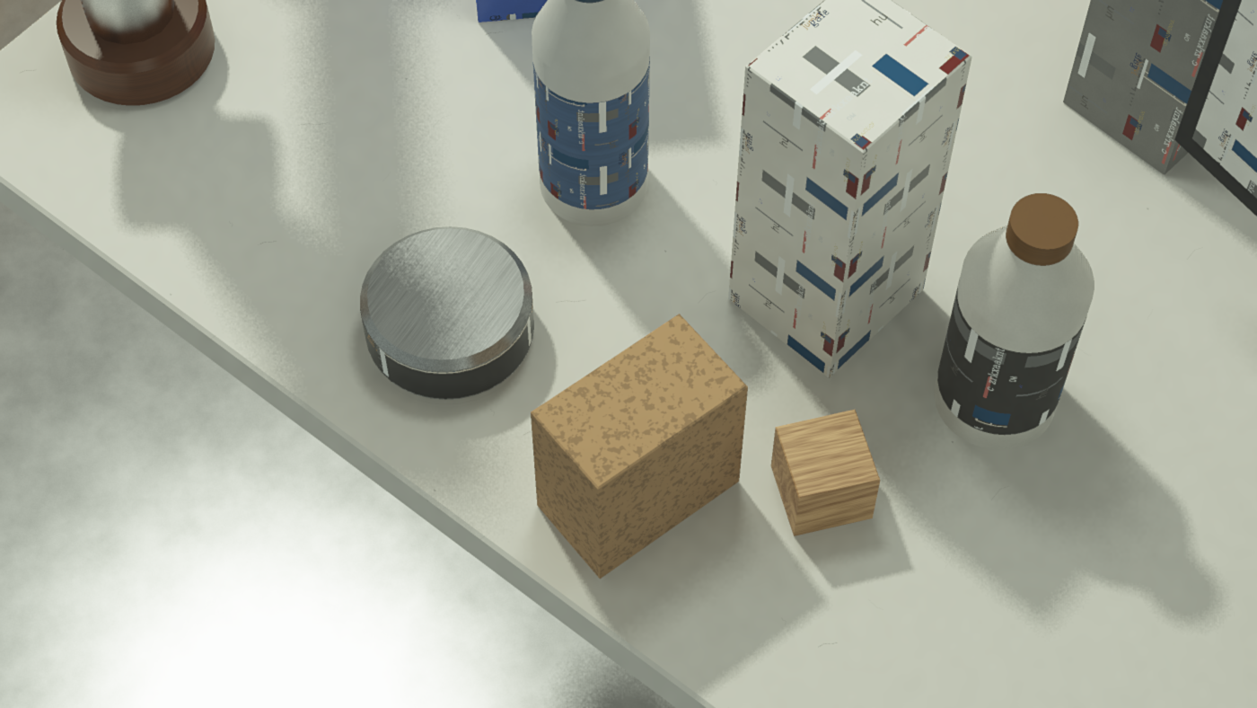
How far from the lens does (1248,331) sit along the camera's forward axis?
112.2 cm

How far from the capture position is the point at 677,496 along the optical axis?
103.8 centimetres

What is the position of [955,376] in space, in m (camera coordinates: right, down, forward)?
(0.156, 0.010, 1.056)

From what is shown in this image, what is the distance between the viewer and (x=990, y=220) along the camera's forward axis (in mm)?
1158

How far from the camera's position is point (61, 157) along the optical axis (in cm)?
117.8

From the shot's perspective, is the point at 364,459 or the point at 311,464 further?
the point at 311,464

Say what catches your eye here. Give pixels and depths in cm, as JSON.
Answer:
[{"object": "bottle", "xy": [1015, 326], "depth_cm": 99.6}, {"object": "can", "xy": [447, 313], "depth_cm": 108.6}]

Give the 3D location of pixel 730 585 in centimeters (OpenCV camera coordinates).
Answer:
(4.8, 10.9, 104.8)

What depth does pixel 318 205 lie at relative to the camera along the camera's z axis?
3.814 feet

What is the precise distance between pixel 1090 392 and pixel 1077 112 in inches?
6.85

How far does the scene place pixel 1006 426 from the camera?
1.07m

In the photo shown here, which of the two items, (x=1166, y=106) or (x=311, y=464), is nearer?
(x=1166, y=106)

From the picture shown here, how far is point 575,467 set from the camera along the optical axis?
0.98 m

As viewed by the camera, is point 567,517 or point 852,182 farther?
point 567,517

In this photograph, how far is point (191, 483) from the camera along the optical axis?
2.04 m

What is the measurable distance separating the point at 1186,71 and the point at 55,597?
122.8 cm

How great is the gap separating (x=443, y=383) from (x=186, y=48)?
24.6 centimetres

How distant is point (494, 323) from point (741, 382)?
14.5 cm
